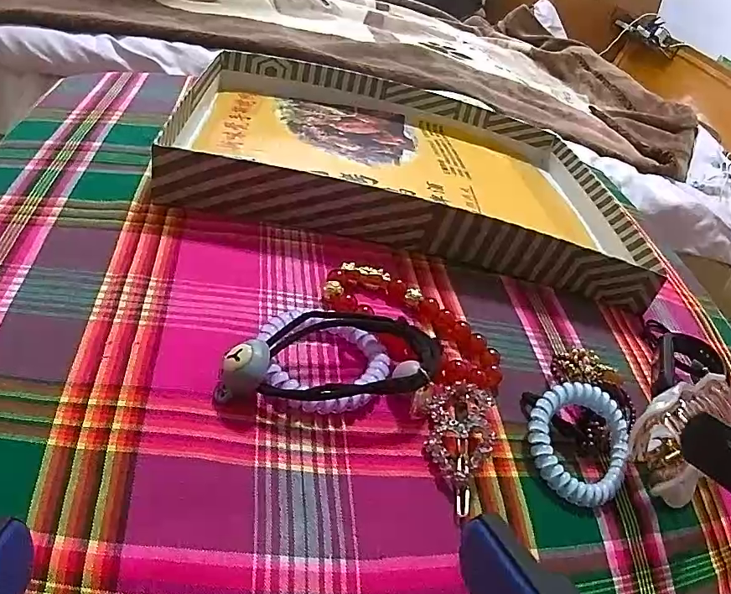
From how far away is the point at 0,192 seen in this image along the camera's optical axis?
231 millimetres

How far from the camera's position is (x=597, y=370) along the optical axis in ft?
0.816

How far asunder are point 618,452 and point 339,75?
37.4 cm

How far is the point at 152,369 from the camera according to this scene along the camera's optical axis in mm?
174

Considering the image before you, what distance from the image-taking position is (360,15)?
1218 mm

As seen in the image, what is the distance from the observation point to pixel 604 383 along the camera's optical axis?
22.9cm

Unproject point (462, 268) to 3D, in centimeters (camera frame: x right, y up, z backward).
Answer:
(5.6, 1.7, -29.1)

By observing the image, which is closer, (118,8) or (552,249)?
(552,249)

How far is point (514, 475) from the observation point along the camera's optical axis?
0.188m

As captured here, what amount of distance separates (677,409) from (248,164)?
22.8cm

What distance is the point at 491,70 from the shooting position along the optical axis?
1.182m

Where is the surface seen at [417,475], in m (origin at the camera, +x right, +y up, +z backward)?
(0.020, -0.062, -0.175)

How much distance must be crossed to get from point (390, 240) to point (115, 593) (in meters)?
0.218

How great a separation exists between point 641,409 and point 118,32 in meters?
0.787

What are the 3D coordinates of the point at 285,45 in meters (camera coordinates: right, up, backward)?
(-0.106, 0.400, -0.742)

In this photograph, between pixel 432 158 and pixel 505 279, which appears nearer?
pixel 505 279

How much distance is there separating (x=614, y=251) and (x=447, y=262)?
6.58 inches

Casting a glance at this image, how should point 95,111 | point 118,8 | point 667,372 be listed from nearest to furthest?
point 667,372, point 95,111, point 118,8

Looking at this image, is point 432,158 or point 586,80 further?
point 586,80

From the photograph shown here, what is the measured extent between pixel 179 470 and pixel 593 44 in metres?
2.470

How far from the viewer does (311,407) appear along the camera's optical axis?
179 mm

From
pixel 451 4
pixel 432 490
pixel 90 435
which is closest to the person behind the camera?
pixel 90 435

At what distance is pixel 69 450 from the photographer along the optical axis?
13.8 centimetres
